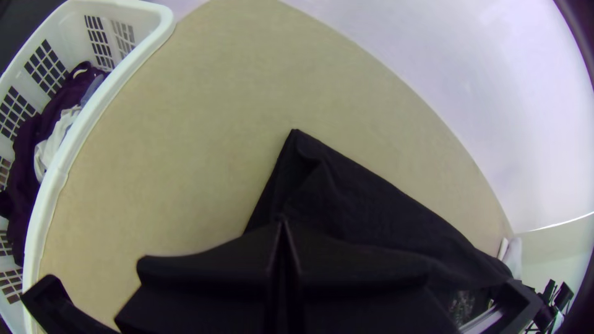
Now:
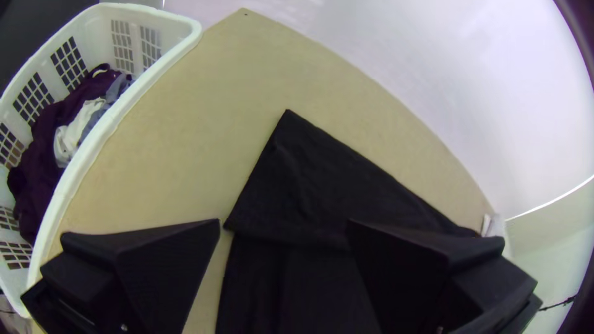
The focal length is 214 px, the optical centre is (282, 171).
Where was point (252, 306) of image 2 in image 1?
out of view
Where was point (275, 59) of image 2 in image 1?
[273, 56]
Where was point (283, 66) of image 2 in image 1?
[284, 66]
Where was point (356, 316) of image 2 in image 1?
out of view
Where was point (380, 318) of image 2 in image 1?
on the gripper
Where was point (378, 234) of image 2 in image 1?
on the gripper
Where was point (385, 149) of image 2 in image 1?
[414, 184]
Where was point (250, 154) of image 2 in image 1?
[228, 217]
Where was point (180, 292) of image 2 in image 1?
on the gripper
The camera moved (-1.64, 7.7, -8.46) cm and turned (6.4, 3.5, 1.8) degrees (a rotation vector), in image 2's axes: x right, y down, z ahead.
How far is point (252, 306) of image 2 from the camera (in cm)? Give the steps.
In image 1: out of view, so can't triangulate
Depth by eye ≈ 18.4 cm
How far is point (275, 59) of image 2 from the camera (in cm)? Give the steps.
In image 1: (273, 56)
Lens distortion: too large to triangulate
Depth by eye ≈ 31.9 cm
